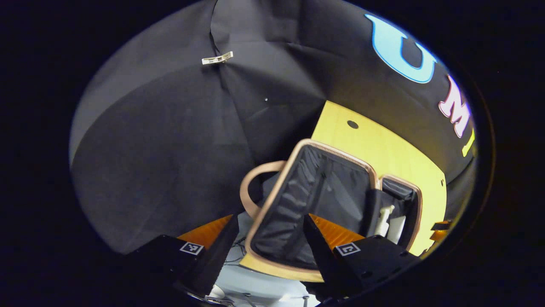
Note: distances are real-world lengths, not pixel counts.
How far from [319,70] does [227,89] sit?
14.78 inches

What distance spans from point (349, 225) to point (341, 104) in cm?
60.4

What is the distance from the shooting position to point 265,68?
41.1 centimetres

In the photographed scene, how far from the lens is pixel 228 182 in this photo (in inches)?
25.42

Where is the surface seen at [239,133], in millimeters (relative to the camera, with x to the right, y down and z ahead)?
(-133, -107, 541)

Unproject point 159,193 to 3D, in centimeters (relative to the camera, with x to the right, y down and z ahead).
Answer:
(-40.7, 15.2, 34.9)

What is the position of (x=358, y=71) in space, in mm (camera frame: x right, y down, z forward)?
(325, -364, 336)

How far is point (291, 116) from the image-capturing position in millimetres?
682

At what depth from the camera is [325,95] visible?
1.863 ft

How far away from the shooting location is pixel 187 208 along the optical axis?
0.500m

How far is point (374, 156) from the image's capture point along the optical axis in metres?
0.411

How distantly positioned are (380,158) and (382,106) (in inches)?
10.65

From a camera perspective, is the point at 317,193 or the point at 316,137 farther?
the point at 316,137

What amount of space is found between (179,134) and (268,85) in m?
0.393

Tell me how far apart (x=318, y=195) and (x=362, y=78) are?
51.4 cm

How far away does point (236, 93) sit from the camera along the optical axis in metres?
0.437

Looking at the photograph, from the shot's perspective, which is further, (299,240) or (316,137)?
(316,137)

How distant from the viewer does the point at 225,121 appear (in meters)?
0.459

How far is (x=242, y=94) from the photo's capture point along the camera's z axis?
45.6cm

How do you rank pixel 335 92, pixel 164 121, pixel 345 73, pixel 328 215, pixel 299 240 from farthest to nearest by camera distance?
pixel 335 92
pixel 345 73
pixel 164 121
pixel 328 215
pixel 299 240

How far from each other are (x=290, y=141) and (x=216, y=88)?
58.6cm

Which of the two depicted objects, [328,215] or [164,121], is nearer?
[328,215]

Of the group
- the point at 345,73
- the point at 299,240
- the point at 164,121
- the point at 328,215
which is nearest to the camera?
the point at 299,240
